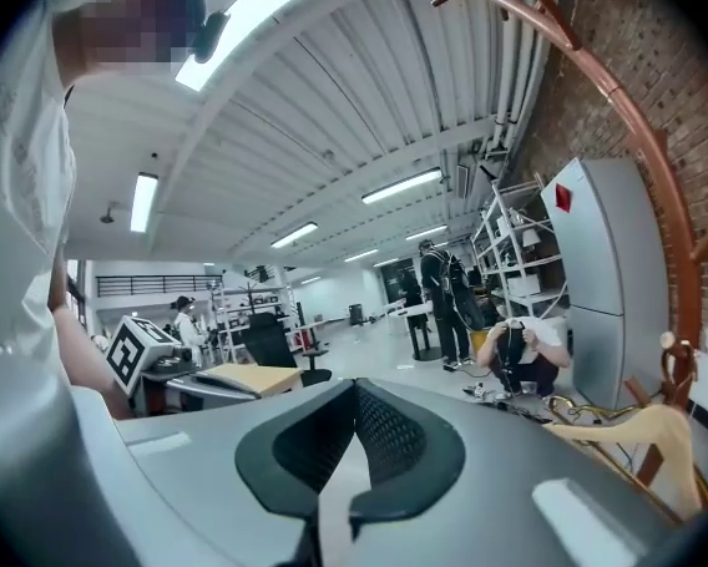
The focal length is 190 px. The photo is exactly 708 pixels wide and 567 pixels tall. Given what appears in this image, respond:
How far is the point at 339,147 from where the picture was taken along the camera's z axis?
78.91 inches

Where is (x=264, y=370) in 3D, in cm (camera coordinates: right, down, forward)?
(-56.3, 55.1, 105.9)

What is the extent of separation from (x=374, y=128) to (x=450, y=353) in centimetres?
280.6

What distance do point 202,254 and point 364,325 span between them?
4382 millimetres

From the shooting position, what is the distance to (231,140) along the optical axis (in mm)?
1446

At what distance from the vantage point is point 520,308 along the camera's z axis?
8.825 feet

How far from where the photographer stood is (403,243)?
495.6 cm

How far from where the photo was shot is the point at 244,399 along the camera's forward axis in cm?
15.5

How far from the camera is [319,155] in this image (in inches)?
80.91

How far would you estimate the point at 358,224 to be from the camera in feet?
15.02

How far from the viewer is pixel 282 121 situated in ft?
4.75

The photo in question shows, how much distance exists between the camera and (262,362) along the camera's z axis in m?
1.55

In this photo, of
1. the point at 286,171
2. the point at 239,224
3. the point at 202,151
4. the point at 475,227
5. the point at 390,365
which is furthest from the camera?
the point at 475,227

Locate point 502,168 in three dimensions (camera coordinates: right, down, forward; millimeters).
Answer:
(2228, -1727, 2120)

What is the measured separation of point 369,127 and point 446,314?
2.33 metres

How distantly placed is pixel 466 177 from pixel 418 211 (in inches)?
69.48

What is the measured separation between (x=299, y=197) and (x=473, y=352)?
349.3 cm

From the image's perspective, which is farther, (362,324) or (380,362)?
(362,324)

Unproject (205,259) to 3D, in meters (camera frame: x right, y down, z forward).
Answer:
(-3.380, -0.547, 3.603)

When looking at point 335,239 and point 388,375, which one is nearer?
point 388,375

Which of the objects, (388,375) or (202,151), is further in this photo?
(388,375)

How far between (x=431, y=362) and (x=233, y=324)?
3.79 meters

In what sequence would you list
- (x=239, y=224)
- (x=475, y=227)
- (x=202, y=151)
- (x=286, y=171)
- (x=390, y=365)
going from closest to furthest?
1. (x=202, y=151)
2. (x=286, y=171)
3. (x=390, y=365)
4. (x=239, y=224)
5. (x=475, y=227)
